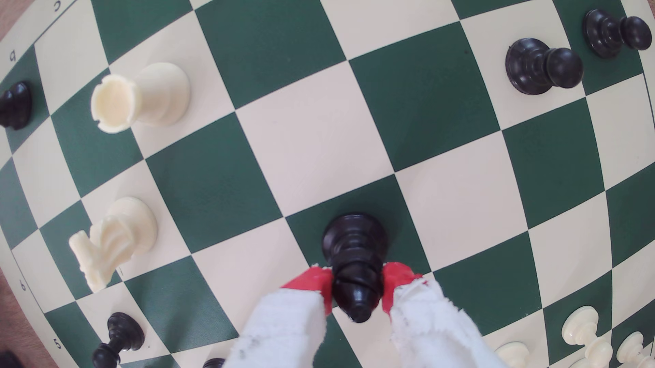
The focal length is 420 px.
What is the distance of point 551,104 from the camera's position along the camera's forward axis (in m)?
0.120

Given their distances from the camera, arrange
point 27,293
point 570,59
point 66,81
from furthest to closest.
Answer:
1. point 27,293
2. point 66,81
3. point 570,59

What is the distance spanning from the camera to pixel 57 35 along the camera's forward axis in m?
0.112

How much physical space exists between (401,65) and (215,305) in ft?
0.339

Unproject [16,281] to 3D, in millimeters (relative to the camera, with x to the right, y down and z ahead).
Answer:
(-170, 47, 144)

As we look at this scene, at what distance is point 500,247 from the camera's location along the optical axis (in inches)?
5.32

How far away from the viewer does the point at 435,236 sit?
5.27 inches

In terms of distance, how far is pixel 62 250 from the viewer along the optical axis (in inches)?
5.41

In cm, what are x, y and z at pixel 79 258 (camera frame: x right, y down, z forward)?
(-7.8, 2.0, 9.9)

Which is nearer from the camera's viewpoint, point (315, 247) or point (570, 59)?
point (570, 59)

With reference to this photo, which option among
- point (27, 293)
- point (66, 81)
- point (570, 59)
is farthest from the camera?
point (27, 293)

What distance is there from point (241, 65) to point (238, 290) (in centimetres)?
7.6

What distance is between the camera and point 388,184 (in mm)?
129

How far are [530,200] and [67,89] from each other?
0.171 metres

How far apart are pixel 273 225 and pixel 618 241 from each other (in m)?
0.135

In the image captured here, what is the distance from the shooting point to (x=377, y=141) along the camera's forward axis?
0.125m

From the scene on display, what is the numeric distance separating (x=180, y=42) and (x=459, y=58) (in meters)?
0.086

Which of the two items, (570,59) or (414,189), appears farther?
(414,189)

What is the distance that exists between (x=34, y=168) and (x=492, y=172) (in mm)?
176

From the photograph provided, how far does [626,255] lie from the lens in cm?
13.7

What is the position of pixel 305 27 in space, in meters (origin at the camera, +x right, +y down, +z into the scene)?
(-0.011, -0.048, 0.115)

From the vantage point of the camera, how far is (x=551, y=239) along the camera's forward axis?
0.134 metres
